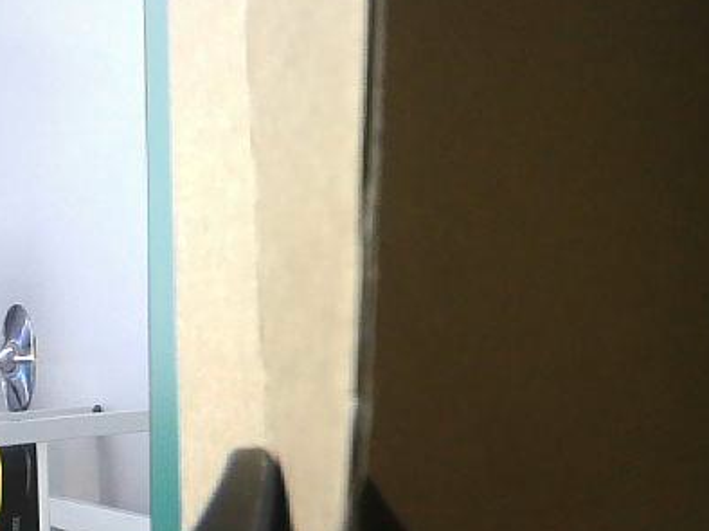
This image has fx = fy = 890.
the spot at x=29, y=182 camera distance:
3.00m
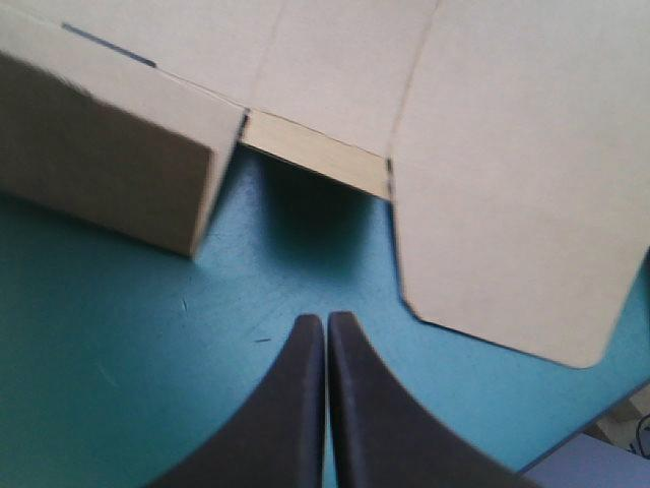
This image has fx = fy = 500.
the spot at x=245, y=353 camera distance:
0.28m
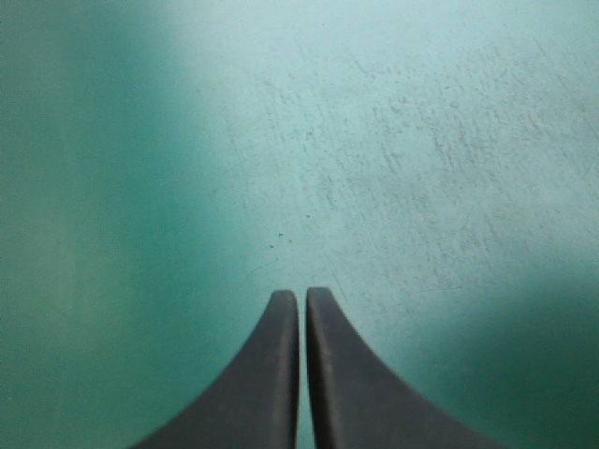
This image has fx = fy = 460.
the spot at x=388, y=175 camera distance:
0.42m
